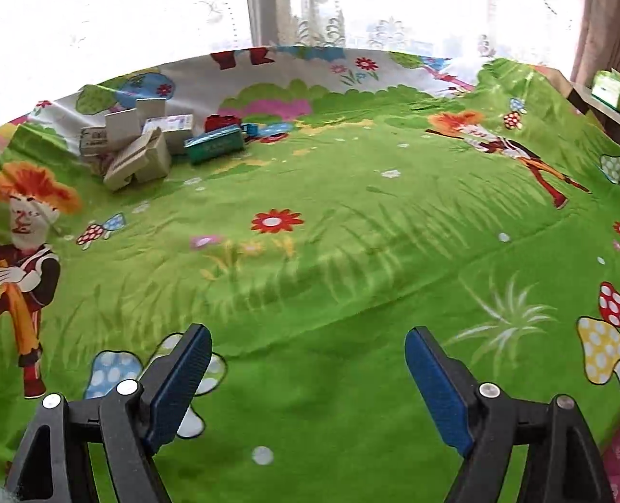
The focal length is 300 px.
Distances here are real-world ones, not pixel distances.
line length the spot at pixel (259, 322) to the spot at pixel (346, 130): 11 inches
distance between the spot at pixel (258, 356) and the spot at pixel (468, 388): 4 inches
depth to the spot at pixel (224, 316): 7 inches
